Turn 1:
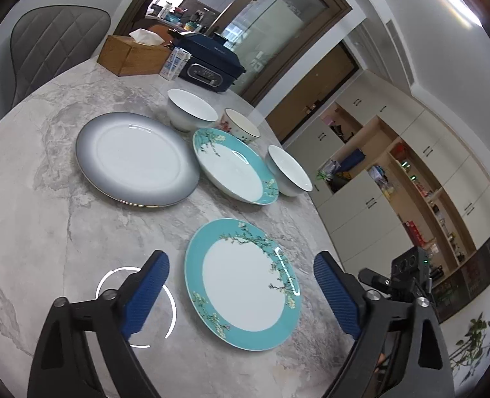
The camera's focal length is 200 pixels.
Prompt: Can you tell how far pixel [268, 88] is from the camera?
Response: The depth is 72.0 in.

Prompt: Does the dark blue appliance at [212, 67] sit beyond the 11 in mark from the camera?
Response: Yes

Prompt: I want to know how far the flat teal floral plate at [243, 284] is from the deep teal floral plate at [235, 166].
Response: It comes to 10.2 in.

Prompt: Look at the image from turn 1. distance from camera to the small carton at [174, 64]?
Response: Maybe 19.8 in.

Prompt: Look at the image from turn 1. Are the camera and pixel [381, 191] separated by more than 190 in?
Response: No

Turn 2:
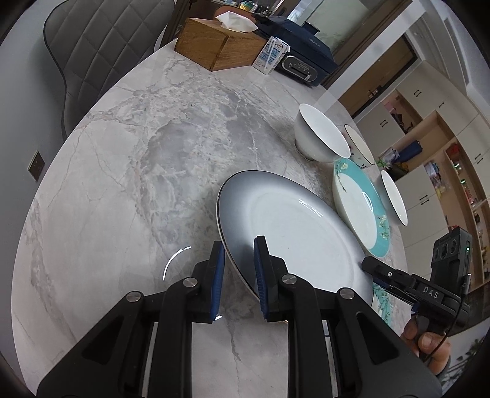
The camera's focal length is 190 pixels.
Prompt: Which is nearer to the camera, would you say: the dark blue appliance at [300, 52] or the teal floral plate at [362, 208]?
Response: The teal floral plate.

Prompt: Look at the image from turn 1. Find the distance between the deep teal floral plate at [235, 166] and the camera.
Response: It's about 17.0 in away.

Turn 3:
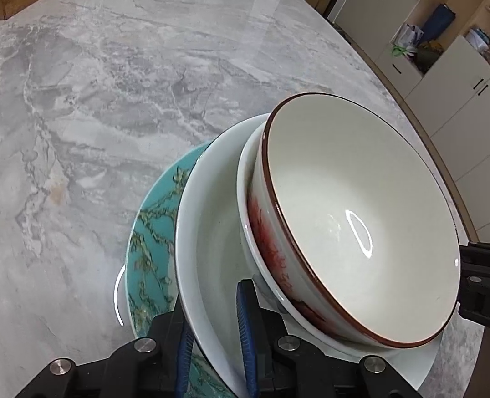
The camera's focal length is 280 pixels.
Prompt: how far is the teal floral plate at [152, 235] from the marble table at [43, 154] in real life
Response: My estimate is 5.3 in.

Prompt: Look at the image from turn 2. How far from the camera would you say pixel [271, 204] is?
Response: It's 7.5 in away.

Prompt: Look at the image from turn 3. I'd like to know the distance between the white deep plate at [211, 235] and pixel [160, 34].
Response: I'd say 12.8 in.

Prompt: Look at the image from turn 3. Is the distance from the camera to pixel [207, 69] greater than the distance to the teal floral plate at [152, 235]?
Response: Yes

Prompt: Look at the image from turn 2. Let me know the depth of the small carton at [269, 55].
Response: That's 16.0 in.

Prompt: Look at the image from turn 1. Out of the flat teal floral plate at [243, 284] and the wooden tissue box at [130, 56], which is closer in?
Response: That would be the flat teal floral plate.

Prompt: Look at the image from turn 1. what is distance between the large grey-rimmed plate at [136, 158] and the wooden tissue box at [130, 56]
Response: They're about 13.2 in apart.

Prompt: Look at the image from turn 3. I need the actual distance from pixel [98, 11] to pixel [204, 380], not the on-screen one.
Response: roughly 18.6 in

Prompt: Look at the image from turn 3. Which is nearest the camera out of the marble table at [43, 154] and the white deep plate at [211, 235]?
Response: Should be the white deep plate.

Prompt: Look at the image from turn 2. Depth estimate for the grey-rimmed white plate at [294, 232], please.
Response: The grey-rimmed white plate at [294, 232] sits about 7.2 in away.

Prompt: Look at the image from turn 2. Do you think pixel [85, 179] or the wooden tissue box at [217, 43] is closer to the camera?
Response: Going with pixel [85, 179].

